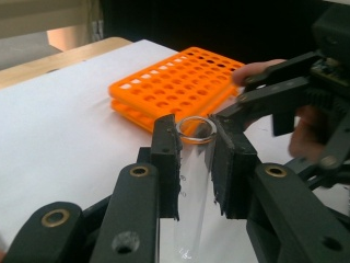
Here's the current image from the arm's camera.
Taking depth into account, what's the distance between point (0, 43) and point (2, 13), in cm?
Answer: 88.6
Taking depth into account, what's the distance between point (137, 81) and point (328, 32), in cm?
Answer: 25.4
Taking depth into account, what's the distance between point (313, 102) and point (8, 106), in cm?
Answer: 38.1
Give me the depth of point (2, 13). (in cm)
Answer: 129.1
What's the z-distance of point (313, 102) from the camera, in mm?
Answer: 171
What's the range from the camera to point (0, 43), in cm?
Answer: 198.7
